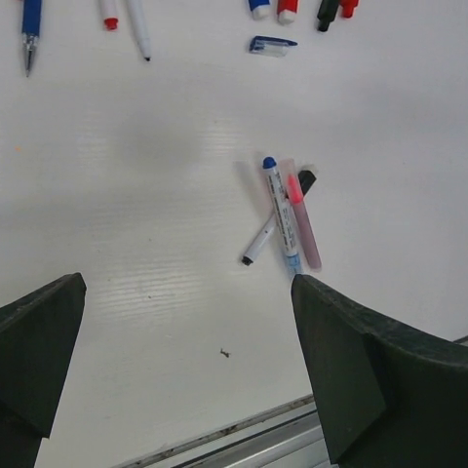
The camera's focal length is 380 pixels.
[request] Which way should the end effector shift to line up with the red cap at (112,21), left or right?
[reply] left
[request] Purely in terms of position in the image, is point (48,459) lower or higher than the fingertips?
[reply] lower
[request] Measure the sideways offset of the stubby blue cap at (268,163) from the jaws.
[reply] right: 2.3 inches
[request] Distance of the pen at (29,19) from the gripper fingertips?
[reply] 7.8 inches
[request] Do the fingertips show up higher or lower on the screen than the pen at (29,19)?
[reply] lower
